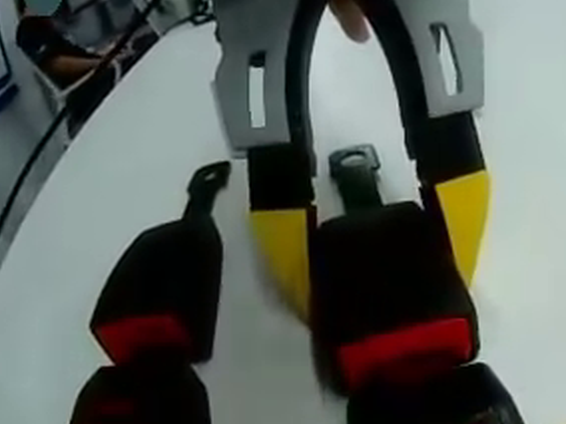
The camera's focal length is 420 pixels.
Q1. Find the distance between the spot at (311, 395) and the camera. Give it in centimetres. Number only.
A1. 14.1

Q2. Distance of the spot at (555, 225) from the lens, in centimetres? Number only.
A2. 16.9

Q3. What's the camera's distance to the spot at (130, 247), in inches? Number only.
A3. 7.7

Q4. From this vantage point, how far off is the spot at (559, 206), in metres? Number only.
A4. 0.179

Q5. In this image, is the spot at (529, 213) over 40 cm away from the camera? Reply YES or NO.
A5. NO

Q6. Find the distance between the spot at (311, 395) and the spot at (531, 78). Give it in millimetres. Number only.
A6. 327

